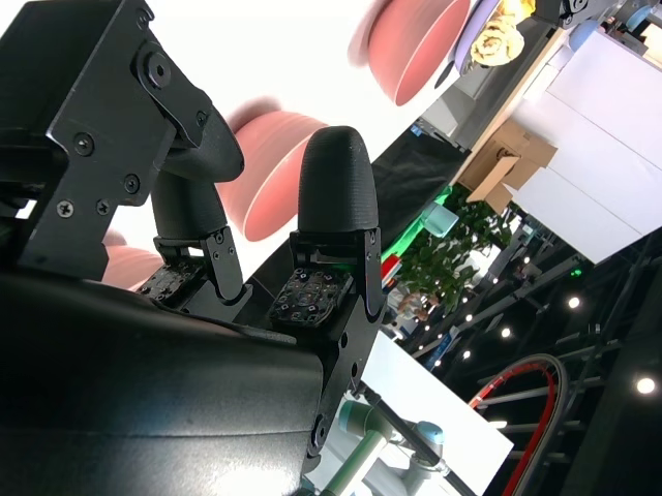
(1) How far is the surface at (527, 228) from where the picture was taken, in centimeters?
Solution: 487.6
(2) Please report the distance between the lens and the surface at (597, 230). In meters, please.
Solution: 2.371
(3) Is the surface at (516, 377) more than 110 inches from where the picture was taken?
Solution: Yes
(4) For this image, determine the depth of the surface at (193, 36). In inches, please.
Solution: 9.1
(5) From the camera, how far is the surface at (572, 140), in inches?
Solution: 83.2
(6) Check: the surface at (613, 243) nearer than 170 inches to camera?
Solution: Yes
